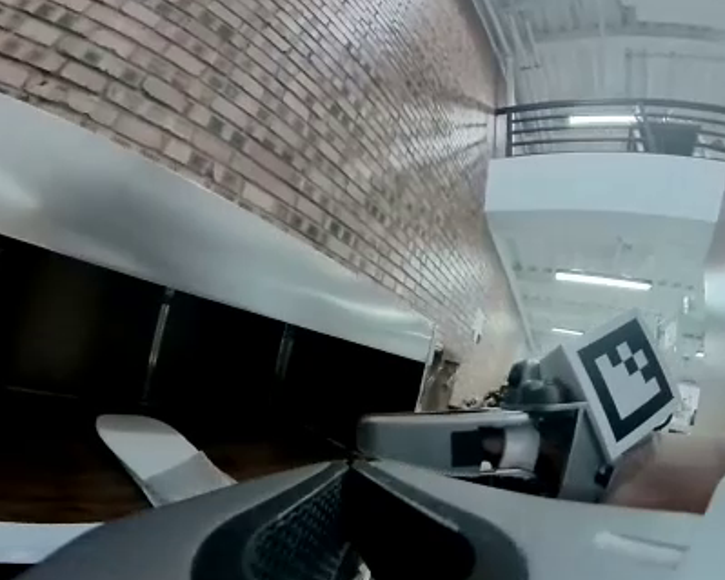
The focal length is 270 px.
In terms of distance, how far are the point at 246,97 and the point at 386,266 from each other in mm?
873

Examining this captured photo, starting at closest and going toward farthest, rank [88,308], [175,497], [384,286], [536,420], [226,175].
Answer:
[536,420], [175,497], [88,308], [226,175], [384,286]

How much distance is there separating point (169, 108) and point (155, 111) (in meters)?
0.040

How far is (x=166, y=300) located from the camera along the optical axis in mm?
510

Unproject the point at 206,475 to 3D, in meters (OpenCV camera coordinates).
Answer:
(-0.172, 0.201, 0.232)

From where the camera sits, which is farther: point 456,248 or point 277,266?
point 456,248

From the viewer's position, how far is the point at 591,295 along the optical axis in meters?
3.571

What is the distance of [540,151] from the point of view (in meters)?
2.672

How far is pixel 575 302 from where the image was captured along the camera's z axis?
157.08 inches

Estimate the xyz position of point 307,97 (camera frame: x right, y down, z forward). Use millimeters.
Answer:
(-179, -685, 878)

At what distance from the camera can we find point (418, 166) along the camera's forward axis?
4.921 ft

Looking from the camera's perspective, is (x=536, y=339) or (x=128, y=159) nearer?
(x=128, y=159)

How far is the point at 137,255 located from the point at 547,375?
0.286 meters

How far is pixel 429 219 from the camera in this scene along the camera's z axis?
5.311 ft

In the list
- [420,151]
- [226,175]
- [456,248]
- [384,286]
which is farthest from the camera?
[456,248]

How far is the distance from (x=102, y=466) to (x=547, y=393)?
0.450 m

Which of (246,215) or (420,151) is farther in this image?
(420,151)

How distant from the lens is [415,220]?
148.2 centimetres

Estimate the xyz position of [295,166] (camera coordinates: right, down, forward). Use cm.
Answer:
(-21.3, -41.0, 86.4)

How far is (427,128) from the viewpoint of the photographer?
1571mm

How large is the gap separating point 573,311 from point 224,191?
529.3 cm

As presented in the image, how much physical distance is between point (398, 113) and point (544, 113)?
8.695ft

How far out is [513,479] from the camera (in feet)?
0.454
